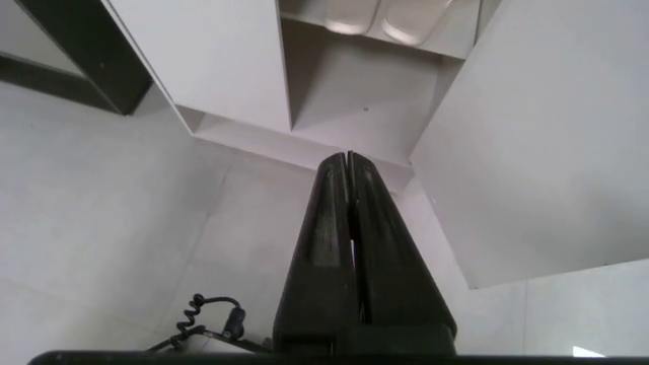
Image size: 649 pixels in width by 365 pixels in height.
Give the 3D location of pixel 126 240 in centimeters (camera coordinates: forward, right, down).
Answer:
(88.4, -52.4, 15.8)

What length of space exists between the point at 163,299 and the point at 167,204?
0.253 m

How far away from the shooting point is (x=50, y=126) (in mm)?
1003

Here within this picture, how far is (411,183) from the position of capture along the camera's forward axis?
36.22 inches

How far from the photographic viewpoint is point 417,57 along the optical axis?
0.867 m

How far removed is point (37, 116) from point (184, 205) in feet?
1.873

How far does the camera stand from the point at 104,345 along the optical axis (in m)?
0.777

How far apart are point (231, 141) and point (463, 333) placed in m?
0.792

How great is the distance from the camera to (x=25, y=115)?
1015mm

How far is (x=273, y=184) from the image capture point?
940 mm

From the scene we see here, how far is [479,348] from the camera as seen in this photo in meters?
0.783

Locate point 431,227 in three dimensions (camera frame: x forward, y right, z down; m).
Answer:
(0.891, 0.297, 0.124)

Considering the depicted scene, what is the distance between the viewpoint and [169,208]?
0.917 meters

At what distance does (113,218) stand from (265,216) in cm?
41.9
